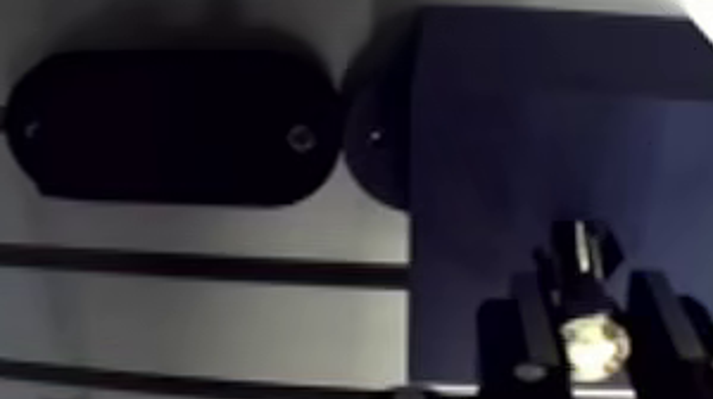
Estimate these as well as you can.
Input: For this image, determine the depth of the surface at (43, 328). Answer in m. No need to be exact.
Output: 0.31 m
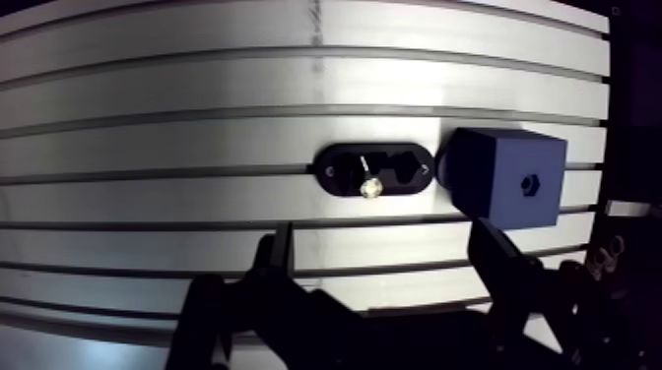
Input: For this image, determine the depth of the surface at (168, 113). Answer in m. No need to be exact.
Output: 0.31 m
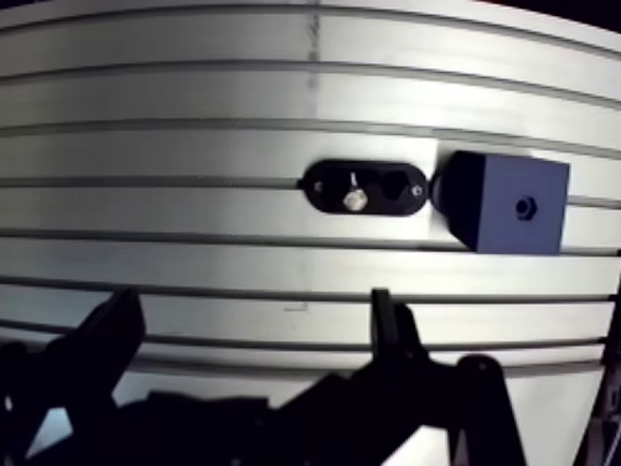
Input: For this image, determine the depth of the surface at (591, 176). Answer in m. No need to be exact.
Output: 0.40 m
